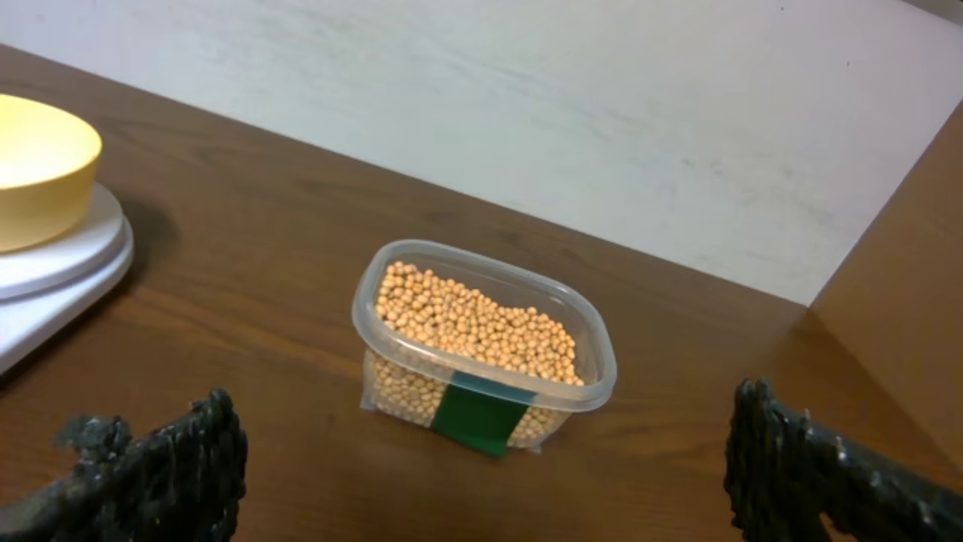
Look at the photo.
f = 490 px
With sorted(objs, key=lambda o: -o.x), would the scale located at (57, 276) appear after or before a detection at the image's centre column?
After

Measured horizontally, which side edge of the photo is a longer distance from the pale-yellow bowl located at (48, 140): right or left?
Right

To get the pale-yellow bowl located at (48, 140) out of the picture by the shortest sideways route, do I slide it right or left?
Left

